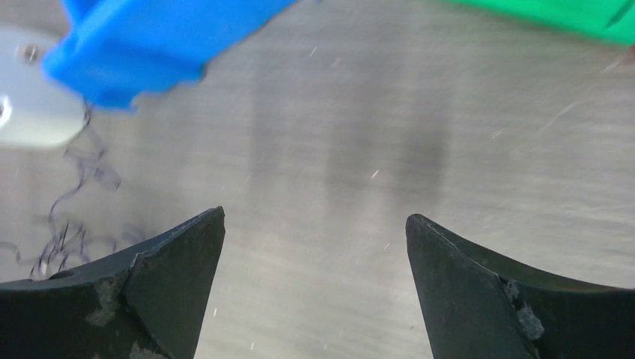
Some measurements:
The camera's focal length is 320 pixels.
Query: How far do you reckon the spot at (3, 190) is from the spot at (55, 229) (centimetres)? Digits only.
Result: 10.7
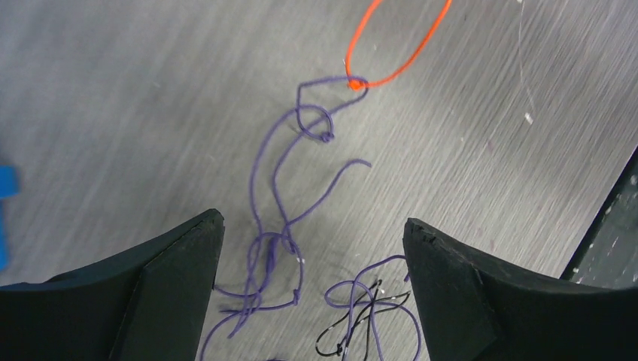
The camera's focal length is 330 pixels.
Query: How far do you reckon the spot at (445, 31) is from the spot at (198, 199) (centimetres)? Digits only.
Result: 18.6
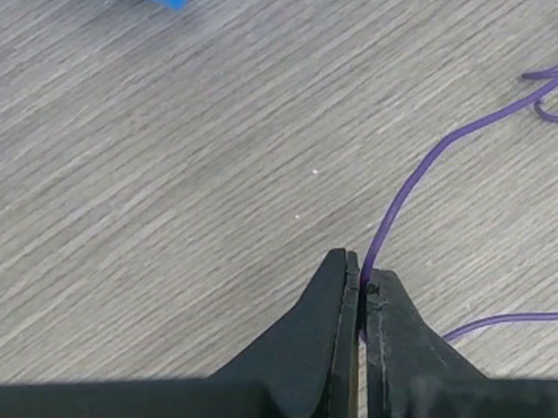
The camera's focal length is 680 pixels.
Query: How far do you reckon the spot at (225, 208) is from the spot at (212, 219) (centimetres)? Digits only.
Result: 0.6
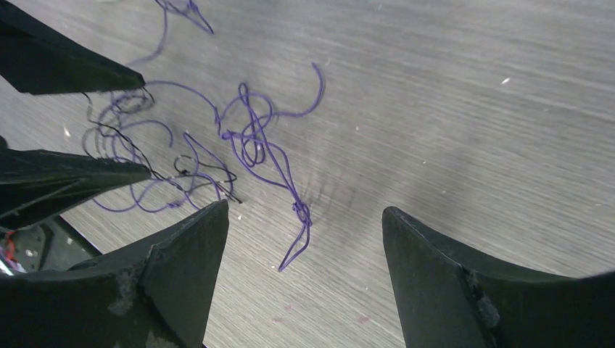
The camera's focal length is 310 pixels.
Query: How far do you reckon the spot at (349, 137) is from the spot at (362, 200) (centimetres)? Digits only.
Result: 4.5
